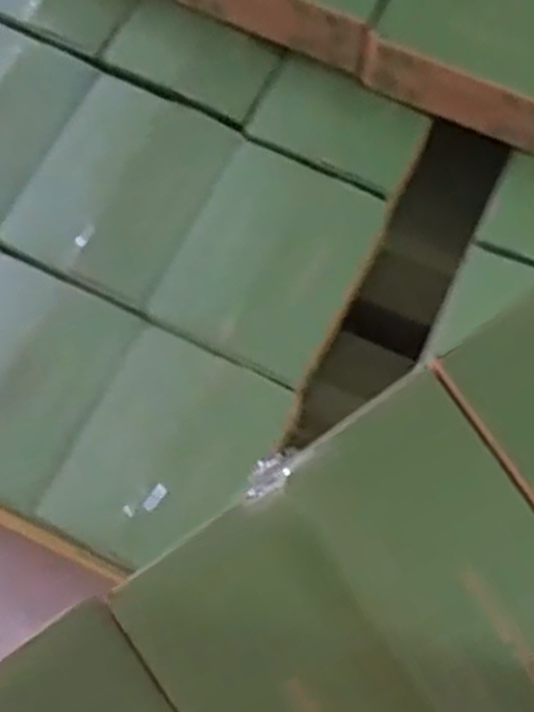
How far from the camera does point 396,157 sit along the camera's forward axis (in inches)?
45.29

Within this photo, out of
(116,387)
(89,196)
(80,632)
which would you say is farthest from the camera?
(89,196)

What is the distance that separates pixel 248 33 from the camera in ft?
3.817

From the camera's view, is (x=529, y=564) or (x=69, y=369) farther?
(x=69, y=369)

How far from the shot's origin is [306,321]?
1.002m

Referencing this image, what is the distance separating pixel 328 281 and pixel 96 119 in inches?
13.62

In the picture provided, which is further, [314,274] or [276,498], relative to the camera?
[314,274]

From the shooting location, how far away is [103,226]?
1.018 m

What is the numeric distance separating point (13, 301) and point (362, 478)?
0.702 meters

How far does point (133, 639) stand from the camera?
0.381 metres

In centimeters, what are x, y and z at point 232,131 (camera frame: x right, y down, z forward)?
(-4.1, -26.8, 106.5)

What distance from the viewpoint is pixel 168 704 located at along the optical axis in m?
0.377

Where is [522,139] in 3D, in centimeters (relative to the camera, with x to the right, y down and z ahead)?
(30.3, -25.4, 103.8)

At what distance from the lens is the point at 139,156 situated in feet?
3.404

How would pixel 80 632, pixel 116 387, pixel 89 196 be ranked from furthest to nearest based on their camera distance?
pixel 89 196 → pixel 116 387 → pixel 80 632

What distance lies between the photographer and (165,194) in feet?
3.332

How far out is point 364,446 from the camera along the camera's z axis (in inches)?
15.99

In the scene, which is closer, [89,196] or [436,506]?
[436,506]

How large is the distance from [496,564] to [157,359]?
58.2 cm

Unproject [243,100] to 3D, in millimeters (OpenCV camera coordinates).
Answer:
(-31, -338, 1185)

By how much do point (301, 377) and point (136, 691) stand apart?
0.621 m

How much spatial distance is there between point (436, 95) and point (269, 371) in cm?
39.1

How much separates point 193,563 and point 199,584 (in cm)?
1.0
